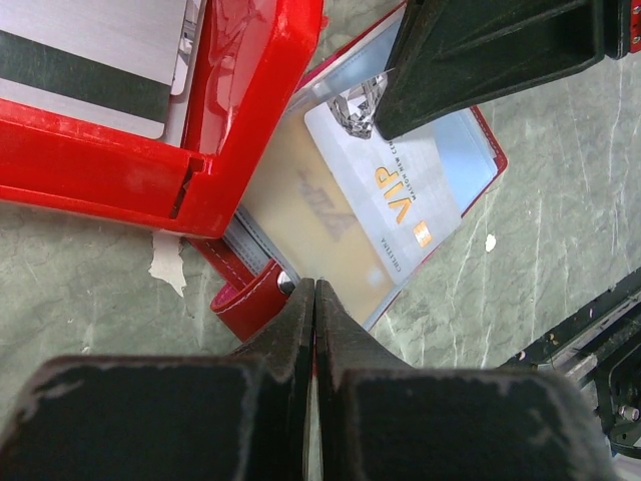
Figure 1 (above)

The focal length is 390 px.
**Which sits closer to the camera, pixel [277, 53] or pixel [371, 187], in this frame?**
Pixel [277, 53] is nearer the lens.

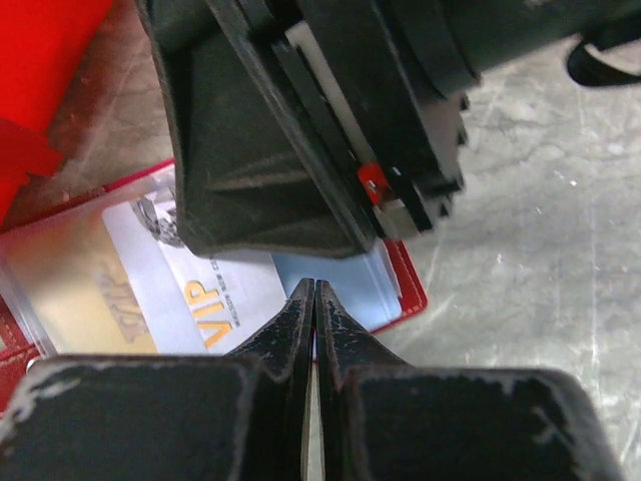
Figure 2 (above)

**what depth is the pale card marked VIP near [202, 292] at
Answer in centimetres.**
I'd estimate 15.2 centimeters.

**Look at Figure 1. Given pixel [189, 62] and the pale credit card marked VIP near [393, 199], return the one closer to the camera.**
Pretty sure it's pixel [189, 62].

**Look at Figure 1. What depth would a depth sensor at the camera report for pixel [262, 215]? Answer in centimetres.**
Roughly 14.3 centimeters from the viewpoint.

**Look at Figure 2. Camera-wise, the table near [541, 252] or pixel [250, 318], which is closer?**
Pixel [250, 318] is in front.

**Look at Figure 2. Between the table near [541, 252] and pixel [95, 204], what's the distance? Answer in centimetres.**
~20.4 centimeters

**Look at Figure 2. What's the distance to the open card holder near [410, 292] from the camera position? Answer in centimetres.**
Roughly 17.2 centimeters from the viewpoint.

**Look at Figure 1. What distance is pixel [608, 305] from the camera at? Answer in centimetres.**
About 33.4 centimeters.

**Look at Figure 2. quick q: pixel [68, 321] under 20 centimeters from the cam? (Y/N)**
Y.

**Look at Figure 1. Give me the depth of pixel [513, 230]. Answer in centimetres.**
The camera is 23.9 centimeters from pixel [513, 230].

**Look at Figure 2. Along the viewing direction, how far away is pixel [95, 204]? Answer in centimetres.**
Pixel [95, 204] sits about 14.7 centimeters away.

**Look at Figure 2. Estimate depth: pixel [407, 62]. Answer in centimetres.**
Around 6.2 centimeters.

